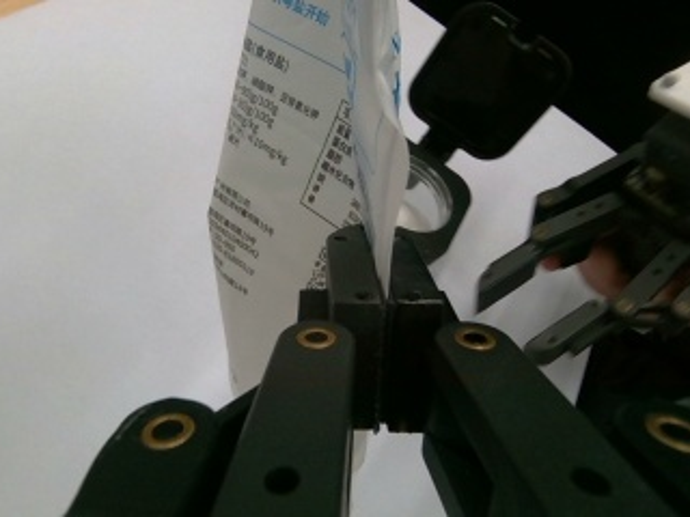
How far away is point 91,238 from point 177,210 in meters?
0.056

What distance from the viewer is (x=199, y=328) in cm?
27.3

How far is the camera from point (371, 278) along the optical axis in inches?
3.54

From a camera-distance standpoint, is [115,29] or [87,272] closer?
[87,272]

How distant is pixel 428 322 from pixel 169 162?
0.284 meters

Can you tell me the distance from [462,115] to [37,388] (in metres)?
0.279

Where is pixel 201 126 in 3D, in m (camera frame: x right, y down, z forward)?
(-0.108, -0.099, 0.345)

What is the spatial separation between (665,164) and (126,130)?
1.036ft

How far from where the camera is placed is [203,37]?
39.0 centimetres

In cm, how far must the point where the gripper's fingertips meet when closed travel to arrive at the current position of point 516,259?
14.3

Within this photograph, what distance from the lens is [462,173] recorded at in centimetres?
42.6

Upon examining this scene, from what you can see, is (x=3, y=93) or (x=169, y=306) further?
(x=3, y=93)

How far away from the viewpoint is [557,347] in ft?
0.701

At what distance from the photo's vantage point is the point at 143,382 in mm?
248

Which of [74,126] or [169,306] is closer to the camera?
[169,306]

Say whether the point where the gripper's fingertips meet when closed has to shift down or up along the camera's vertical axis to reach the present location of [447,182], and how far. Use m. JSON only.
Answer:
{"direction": "up", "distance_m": 0.049}

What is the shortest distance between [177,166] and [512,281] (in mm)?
229

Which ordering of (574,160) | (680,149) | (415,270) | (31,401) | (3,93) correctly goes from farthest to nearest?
(574,160) → (3,93) → (31,401) → (680,149) → (415,270)

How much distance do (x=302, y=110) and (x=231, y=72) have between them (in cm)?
29.9

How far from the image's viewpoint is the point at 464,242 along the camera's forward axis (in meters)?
0.387

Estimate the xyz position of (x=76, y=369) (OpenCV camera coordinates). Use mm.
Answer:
(-142, 59, 238)

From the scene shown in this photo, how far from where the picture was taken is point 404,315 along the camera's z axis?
0.270 ft

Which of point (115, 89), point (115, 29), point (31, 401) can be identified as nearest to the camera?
point (31, 401)

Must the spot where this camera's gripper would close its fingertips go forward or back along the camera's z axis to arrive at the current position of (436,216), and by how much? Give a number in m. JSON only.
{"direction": "forward", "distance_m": 0.182}

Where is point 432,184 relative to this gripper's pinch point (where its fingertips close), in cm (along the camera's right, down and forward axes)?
(5.1, -4.9, 18.7)

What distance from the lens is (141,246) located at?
283 mm

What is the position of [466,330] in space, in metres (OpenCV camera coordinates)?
(0.020, 0.012, 0.078)
